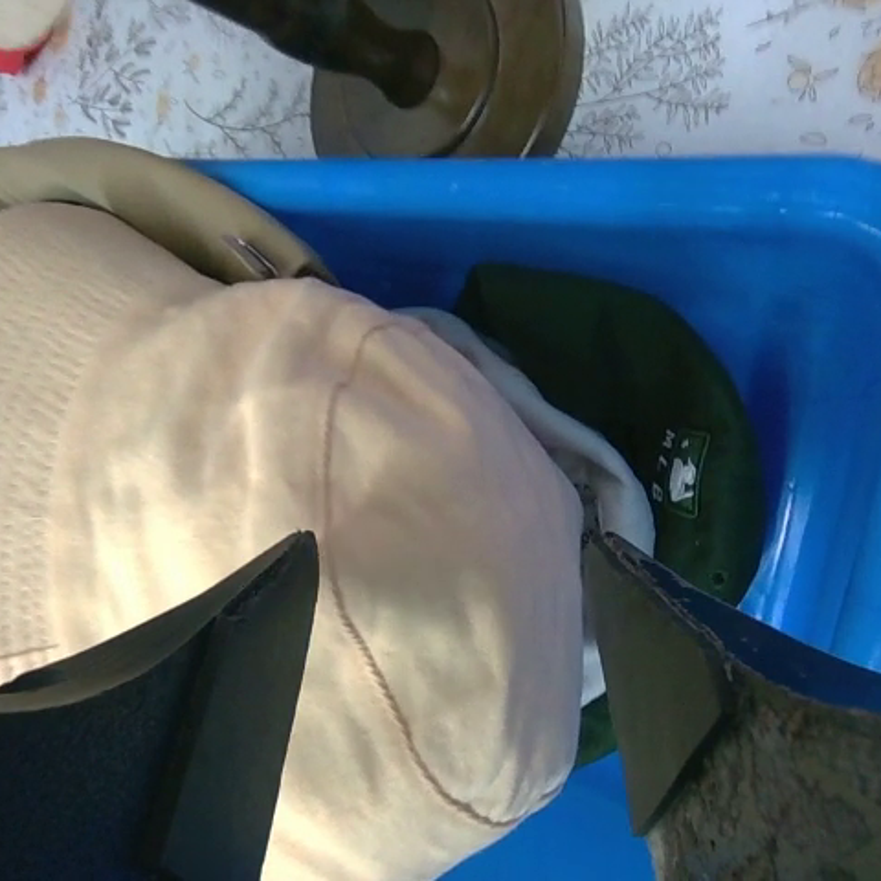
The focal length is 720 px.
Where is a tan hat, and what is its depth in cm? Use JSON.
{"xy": [101, 423], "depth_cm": 19.7}
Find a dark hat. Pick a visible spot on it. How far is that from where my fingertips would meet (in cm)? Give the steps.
Where the fingertips would meet: at (452, 538), depth: about 14.9 cm
Dark hat: at (610, 356), depth: about 25.4 cm
Forward = object depth - fingertip depth = 25.4 - 14.9 = 10.5 cm
Right of the fingertips: about 5.5 cm
Down from the fingertips: about -5.1 cm
Total distance = sqrt(forward^2 + right^2 + down^2) = sqrt(10.5^2 + 5.5^2 + (-5.1)^2) = 12.9 cm
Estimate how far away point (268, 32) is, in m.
0.27
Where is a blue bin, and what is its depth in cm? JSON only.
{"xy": [843, 289], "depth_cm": 20.2}
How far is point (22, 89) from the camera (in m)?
0.59
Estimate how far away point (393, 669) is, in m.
0.16
